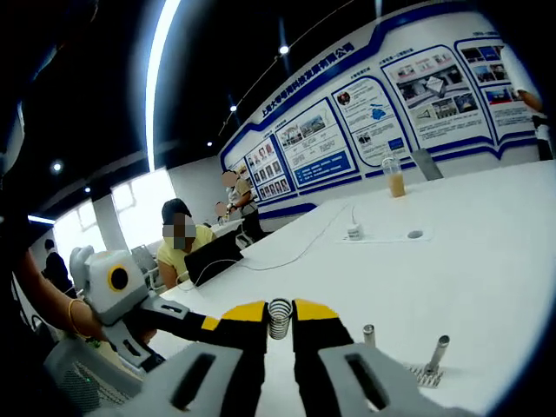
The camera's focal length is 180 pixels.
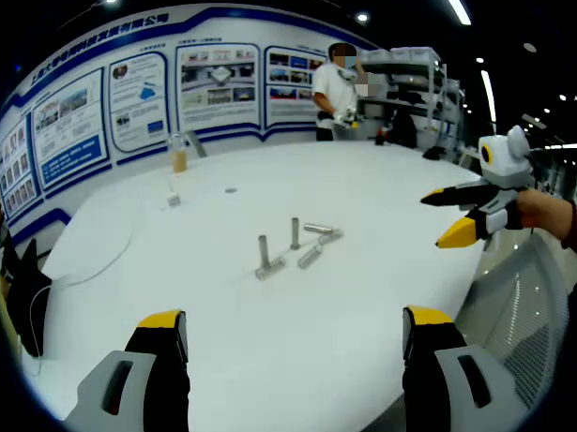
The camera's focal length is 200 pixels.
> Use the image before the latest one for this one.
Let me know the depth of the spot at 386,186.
2.0 meters
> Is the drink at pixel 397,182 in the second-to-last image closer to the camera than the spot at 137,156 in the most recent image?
yes
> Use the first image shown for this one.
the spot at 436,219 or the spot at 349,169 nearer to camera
the spot at 436,219
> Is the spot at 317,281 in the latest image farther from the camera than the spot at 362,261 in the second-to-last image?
no
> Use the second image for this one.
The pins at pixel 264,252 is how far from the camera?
0.3 meters
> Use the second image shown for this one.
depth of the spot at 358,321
0.2 meters
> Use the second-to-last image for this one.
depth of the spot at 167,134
3.1 meters
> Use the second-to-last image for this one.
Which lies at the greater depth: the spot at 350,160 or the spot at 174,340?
the spot at 350,160
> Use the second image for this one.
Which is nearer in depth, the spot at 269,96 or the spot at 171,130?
the spot at 171,130
